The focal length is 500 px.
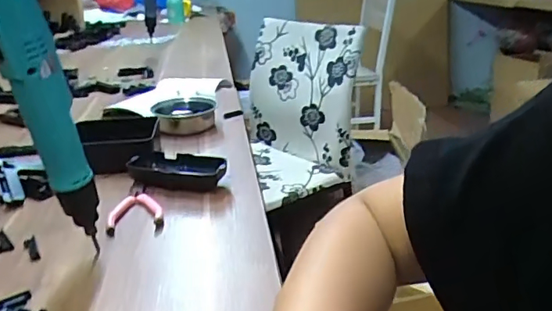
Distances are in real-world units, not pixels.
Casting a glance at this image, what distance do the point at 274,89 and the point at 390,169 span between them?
0.467 meters

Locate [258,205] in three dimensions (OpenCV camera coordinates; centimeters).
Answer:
(-1.8, 5.2, 51.5)

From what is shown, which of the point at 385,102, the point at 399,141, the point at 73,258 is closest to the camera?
the point at 73,258

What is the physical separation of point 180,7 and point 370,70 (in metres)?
0.941

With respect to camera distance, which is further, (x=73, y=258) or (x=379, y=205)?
(x=73, y=258)

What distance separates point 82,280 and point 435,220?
0.294 metres

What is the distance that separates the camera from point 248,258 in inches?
17.66

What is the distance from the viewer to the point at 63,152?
1.293ft

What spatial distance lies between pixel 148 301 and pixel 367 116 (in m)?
2.224

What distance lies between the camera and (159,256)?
0.450 metres

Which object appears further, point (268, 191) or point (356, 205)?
point (268, 191)

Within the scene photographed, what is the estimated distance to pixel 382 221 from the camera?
1.112ft

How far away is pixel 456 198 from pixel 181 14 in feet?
7.656

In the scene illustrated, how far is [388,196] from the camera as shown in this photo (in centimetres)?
35.4

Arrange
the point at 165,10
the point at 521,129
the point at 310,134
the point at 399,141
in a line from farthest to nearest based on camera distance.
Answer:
1. the point at 165,10
2. the point at 399,141
3. the point at 310,134
4. the point at 521,129

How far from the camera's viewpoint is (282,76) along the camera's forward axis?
59.03 inches

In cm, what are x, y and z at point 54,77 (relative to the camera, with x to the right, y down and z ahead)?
(-16.3, -5.7, 37.0)

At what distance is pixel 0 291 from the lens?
405mm

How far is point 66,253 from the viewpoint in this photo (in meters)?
0.450

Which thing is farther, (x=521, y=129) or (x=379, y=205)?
(x=379, y=205)

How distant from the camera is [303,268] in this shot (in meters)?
0.328

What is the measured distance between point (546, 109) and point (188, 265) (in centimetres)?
30.5

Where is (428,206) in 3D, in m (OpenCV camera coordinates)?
(0.086, 0.029, 0.284)
